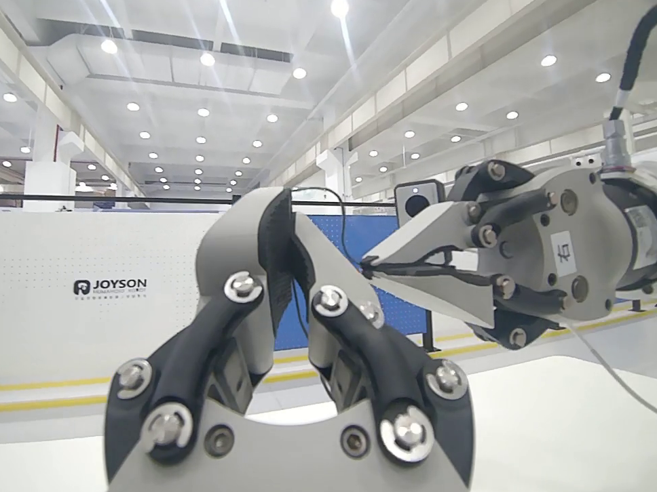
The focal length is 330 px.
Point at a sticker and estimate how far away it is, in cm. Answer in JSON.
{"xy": [562, 244], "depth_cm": 13.6}
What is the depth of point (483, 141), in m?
5.977
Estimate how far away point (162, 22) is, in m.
4.009
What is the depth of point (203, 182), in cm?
766.9
